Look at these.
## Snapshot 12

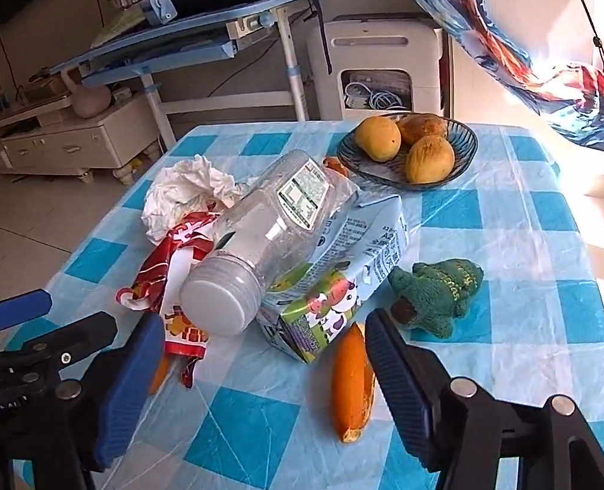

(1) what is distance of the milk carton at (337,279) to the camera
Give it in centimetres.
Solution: Estimated at 21.0 centimeters.
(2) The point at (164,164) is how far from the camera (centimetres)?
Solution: Somewhere near 45.6 centimeters.
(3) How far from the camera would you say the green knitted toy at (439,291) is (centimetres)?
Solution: 21.6 centimeters.
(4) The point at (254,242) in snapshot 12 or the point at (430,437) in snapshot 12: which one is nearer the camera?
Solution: Looks like the point at (430,437) in snapshot 12.
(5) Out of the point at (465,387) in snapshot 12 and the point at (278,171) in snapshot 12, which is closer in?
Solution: It looks like the point at (465,387) in snapshot 12 is nearer.
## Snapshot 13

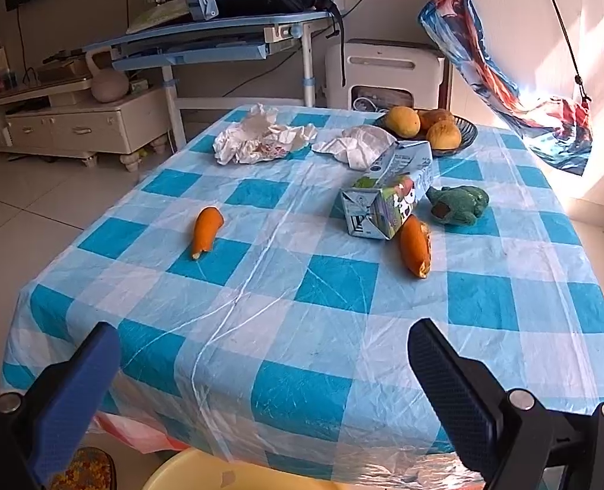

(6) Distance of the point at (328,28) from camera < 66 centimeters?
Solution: nope
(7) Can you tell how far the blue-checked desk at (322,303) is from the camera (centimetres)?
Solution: I'd say 25.5 centimeters.
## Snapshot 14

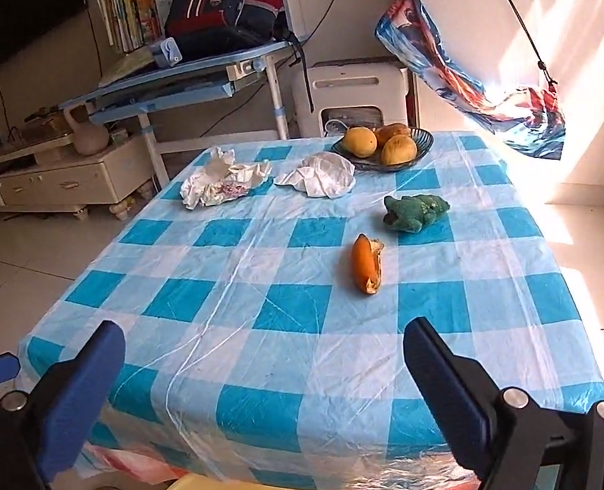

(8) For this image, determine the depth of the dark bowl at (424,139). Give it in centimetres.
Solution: 49.3 centimeters from the camera.
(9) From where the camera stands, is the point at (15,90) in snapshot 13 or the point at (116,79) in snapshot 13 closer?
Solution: The point at (116,79) in snapshot 13 is the nearer one.
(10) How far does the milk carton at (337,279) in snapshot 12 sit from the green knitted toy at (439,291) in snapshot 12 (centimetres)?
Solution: Roughly 6.6 centimeters in a straight line.
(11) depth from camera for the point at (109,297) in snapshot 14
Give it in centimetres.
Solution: Roughly 32.8 centimeters from the viewpoint.
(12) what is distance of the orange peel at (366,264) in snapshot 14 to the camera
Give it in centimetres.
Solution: 29.4 centimeters, roughly.
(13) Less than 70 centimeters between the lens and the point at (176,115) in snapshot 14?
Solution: nope
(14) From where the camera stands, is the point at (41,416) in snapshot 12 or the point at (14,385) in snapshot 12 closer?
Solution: It's the point at (41,416) in snapshot 12.
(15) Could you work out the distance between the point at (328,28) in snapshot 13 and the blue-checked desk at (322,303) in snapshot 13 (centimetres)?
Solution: It's about 111.2 centimeters.
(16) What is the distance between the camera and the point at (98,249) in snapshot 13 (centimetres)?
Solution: I'd estimate 30.4 centimeters.
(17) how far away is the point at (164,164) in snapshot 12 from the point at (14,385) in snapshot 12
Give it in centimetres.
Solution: 40.1 centimeters or so.
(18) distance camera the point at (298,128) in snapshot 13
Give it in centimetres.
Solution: Estimated at 40.4 centimeters.
